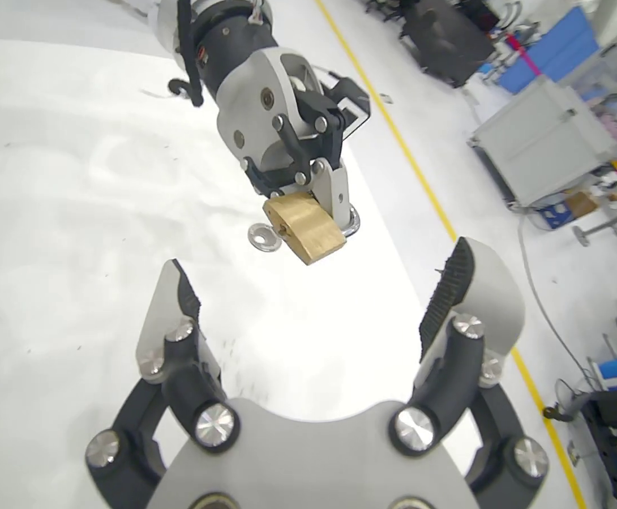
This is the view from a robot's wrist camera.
Looking at this photo, what's the depth of the brass lock seen at (307, 231)? Answer in feet. 0.5
Can you see whether pixel (579, 81) or pixel (118, 43) is farther from the camera? pixel (579, 81)
Compute the norm of the vector from the brass lock seen at (307, 231) to pixel (260, 342). Answer in feet. 0.7
